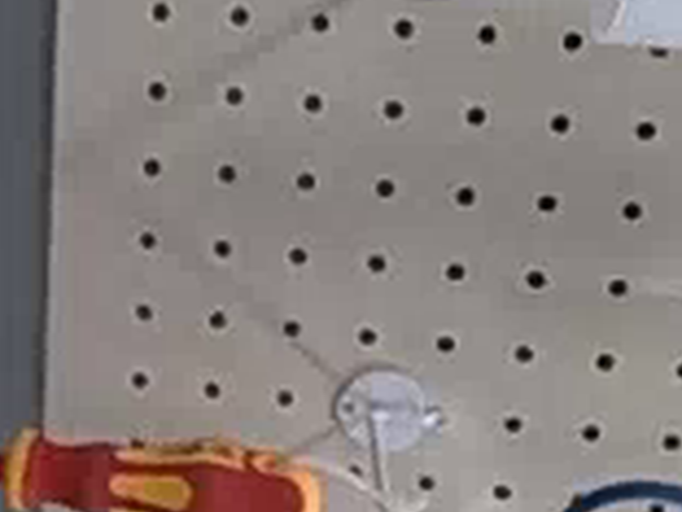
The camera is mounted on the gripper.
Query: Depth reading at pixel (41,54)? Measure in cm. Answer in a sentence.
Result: From the viewpoint of this photo, pixel (41,54) is 36.9 centimeters away.
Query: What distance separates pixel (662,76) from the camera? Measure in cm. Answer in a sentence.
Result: Relative to the camera, pixel (662,76) sits at a depth of 34.7 centimeters.
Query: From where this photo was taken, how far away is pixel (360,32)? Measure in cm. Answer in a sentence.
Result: Pixel (360,32) lies at roughly 33.9 centimeters from the camera.
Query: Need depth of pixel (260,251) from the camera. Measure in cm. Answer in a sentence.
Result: The depth of pixel (260,251) is 36.1 centimeters.
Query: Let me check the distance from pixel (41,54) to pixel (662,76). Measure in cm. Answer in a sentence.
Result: The straight-line distance between pixel (41,54) and pixel (662,76) is 23.2 centimeters.
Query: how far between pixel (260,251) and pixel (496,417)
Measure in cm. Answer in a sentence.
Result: The estimated distance from pixel (496,417) to pixel (260,251) is 11.0 centimeters.
